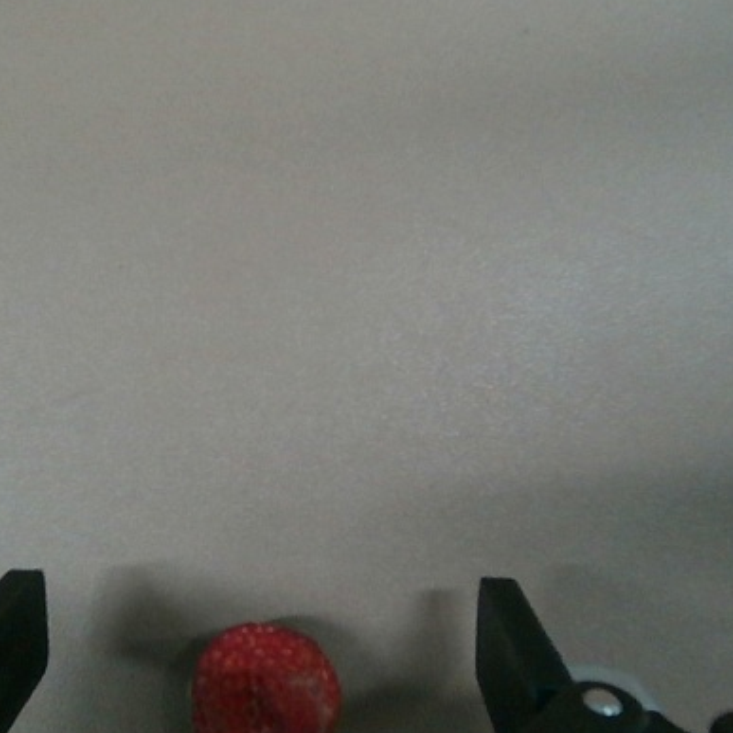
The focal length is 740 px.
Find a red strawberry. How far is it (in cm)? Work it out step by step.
Pixel: (268, 692)
Edges: (194, 705), (339, 705)
Size in pixels = 339 − 194 = 145 px
Real size ≈ 2.9 cm
Distance from the camera = focal length × real size / size in pixels = 740 × 2.9 / 145 = 14.8 cm
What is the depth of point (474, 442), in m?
0.17
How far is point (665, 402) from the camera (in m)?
0.17
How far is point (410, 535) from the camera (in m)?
0.17
